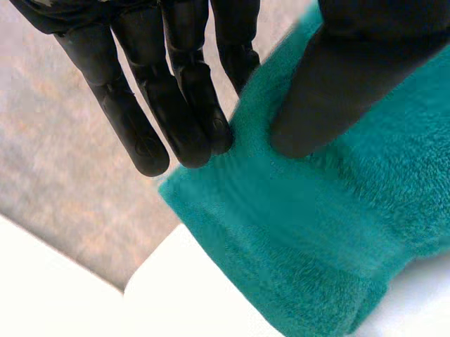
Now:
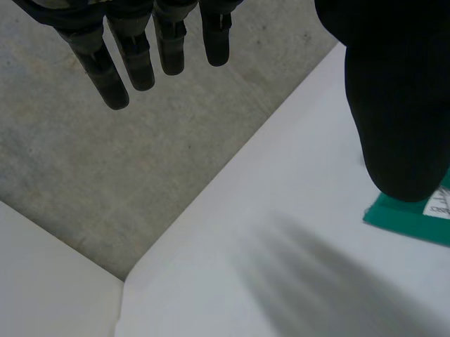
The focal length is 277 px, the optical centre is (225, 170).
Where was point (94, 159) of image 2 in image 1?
[96, 173]
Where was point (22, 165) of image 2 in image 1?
[24, 179]
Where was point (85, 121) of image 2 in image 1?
[88, 136]
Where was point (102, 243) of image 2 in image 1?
[101, 255]
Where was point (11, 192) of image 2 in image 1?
[12, 206]
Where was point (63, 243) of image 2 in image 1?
[63, 256]
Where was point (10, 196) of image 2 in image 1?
[10, 210]
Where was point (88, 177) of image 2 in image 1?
[89, 191]
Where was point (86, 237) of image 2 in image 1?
[86, 249]
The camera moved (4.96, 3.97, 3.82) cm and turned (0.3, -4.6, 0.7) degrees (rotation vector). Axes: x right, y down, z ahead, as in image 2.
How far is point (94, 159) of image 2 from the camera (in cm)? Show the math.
Match in image 1: (96, 173)
Lens distortion: small
Without the rotation = (96, 173) rotated by (-0.3, 4.6, -0.7) degrees = (122, 176)
Disparity in x = 122 - 94 = 28 px
Pixels from centre = 122 - 225 = -103 px
Depth = (focal length * move right - pixels from centre * move ahead) / disparity = (277 * 4.96 - (-103) * 3.82) / 28 = (1373.92 - (-393.46)) / 28 = 1767.38 / 28 = 63.1 cm
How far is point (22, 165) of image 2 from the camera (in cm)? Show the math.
Match in image 1: (24, 179)
Lens distortion: small
Without the rotation = (24, 179) rotated by (-0.3, 4.6, -0.7) degrees = (56, 182)
Disparity in x = 56 - 22 = 34 px
Pixels from centre = 56 - 225 = -169 px
Depth = (focal length * move right - pixels from centre * move ahead) / disparity = (277 * 4.96 - (-169) * 3.82) / 34 = (1373.92 - (-645.58)) / 34 = 2019.5 / 34 = 59.4 cm
